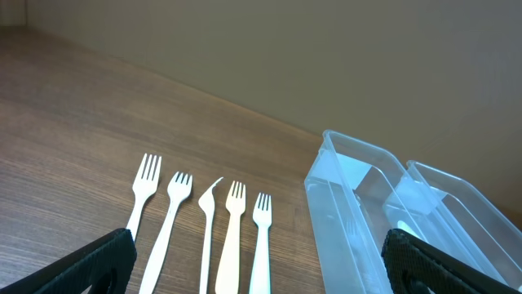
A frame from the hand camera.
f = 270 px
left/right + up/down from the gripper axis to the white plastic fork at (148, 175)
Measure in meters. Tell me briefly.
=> Move 0.144 m to the left and 0.107 m down.
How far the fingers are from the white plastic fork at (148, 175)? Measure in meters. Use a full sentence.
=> The Euclidean distance from the gripper fingertips to the white plastic fork at (148, 175) is 0.279 m.
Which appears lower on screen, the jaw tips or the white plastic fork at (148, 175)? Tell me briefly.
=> The jaw tips are lower in the picture.
